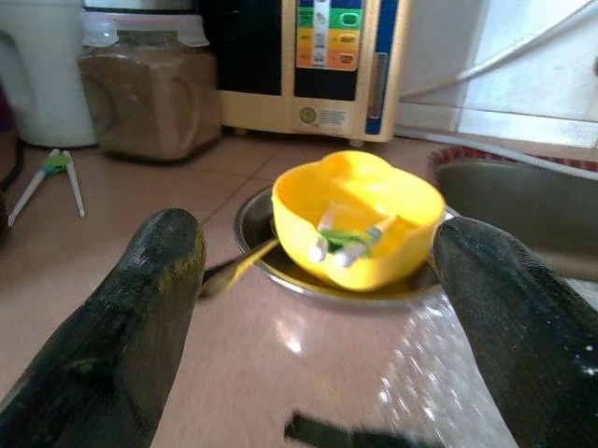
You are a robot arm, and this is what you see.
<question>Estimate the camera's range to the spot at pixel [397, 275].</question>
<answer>Approx. 21.5 cm</answer>
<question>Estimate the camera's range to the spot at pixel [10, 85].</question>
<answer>Approx. 39.8 cm</answer>
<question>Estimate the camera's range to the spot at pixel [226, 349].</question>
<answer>Approx. 20.6 cm</answer>
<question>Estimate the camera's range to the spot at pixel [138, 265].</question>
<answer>Approx. 7.3 cm</answer>
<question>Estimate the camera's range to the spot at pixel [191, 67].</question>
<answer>Approx. 37.7 cm</answer>
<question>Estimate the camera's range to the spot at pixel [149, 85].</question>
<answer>Approx. 35.5 cm</answer>
